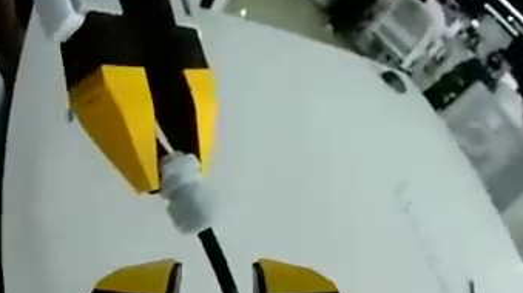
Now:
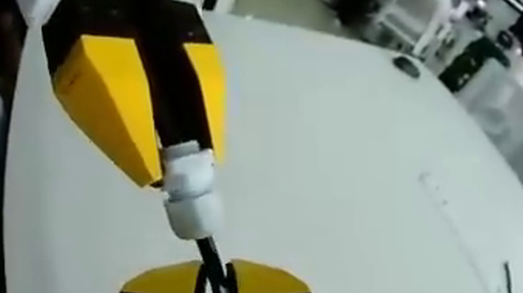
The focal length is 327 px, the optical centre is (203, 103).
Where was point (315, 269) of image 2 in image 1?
hidden
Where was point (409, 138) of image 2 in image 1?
[390, 152]
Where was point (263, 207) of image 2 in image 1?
[246, 207]
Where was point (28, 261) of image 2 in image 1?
[25, 245]
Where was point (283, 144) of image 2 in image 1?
[269, 148]
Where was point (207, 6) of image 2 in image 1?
[205, 4]
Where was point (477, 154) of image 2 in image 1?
[454, 174]
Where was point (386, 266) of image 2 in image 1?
[357, 272]
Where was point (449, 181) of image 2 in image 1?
[425, 197]
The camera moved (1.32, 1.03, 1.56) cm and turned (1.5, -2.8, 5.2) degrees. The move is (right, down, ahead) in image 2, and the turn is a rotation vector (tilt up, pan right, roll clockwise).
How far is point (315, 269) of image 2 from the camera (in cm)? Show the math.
In image 1: hidden, so can't triangulate
Depth by eye ≈ 27.7 cm
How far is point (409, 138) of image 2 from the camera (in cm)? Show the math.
In image 1: (390, 152)
Lens distortion: too large to triangulate
Depth by eye ≈ 53.9 cm
